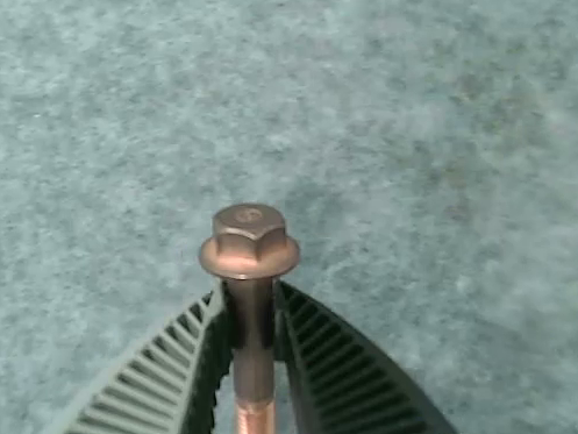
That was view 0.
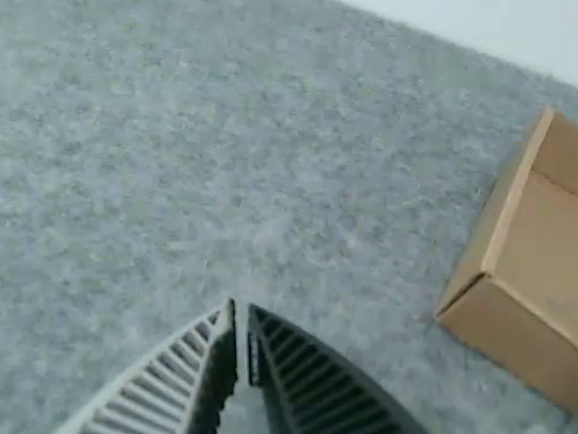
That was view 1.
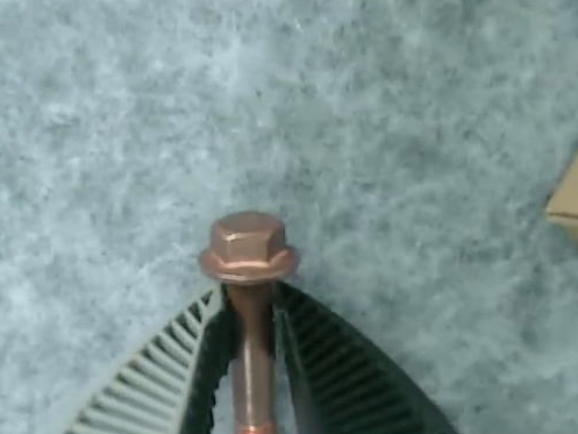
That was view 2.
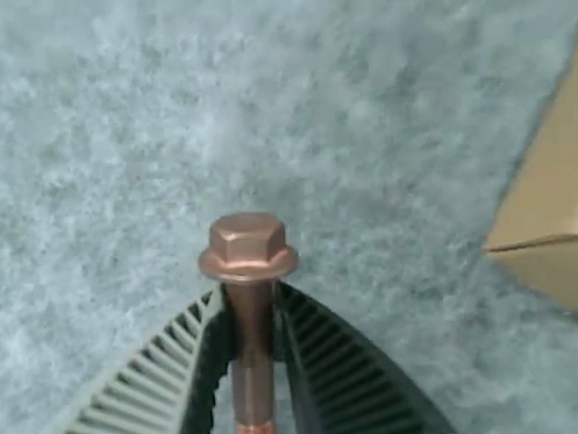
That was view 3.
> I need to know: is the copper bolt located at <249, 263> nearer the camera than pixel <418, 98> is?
Yes
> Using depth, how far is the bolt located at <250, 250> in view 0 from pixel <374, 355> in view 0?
Approximately 3.2 centimeters
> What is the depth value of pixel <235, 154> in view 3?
Approximately 14.3 centimeters
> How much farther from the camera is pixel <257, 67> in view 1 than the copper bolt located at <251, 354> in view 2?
25.0 centimeters
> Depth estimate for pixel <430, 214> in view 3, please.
Approximately 14.8 centimeters
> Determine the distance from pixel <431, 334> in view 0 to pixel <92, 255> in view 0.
Approximately 9.4 centimeters
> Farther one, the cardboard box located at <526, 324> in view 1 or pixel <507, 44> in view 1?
Pixel <507, 44> in view 1
